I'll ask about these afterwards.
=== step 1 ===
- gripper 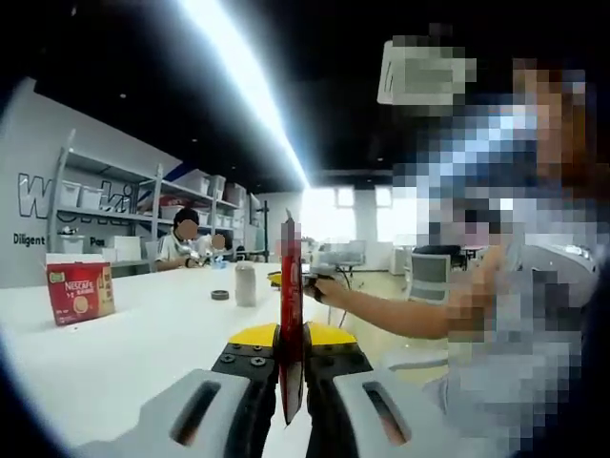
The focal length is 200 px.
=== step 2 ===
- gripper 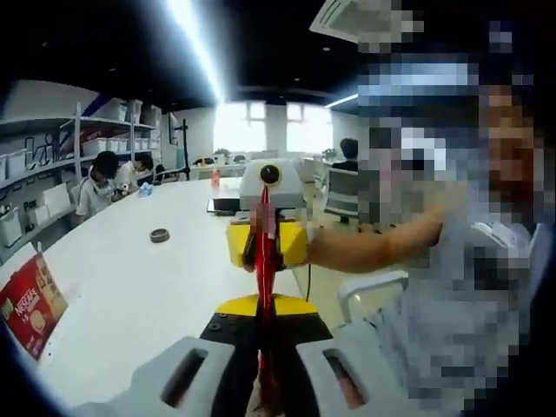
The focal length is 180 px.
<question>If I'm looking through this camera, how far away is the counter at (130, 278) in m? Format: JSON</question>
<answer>{"estimate_m": 0.37}</answer>
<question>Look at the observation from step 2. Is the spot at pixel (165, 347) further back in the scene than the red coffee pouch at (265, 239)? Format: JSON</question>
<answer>{"estimate": true}</answer>
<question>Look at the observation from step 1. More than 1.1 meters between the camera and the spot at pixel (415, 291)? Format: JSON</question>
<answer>{"estimate": true}</answer>
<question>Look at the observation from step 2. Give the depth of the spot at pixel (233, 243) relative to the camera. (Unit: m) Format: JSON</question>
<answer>{"estimate_m": 0.12}</answer>
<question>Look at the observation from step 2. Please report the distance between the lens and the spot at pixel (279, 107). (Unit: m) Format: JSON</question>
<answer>{"estimate_m": 4.35}</answer>
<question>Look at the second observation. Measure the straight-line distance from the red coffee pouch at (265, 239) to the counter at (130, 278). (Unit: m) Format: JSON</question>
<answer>{"estimate_m": 0.49}</answer>
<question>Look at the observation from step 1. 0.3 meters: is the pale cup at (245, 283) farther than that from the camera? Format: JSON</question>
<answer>{"estimate": true}</answer>
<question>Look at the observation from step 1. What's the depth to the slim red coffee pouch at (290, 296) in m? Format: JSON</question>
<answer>{"estimate_m": 0.10}</answer>
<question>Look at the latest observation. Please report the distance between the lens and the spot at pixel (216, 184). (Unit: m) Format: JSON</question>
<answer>{"estimate_m": 1.38}</answer>
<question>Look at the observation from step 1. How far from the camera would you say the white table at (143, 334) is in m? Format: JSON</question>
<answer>{"estimate_m": 0.35}</answer>
